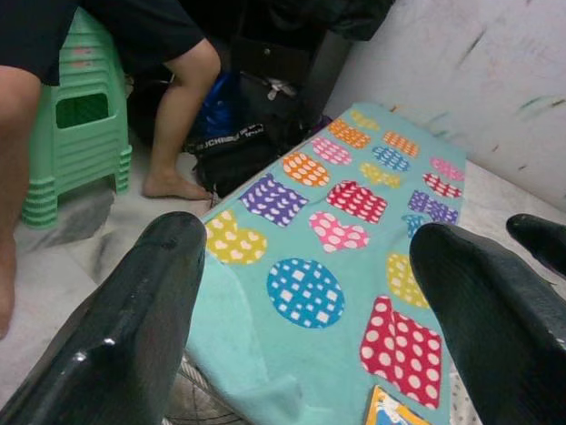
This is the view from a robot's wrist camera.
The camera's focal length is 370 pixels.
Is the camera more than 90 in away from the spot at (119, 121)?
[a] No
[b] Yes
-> [a]
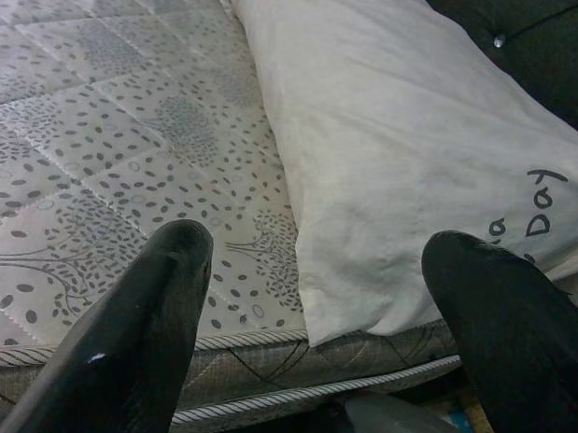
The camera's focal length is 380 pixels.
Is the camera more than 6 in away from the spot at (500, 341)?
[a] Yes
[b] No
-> [b]
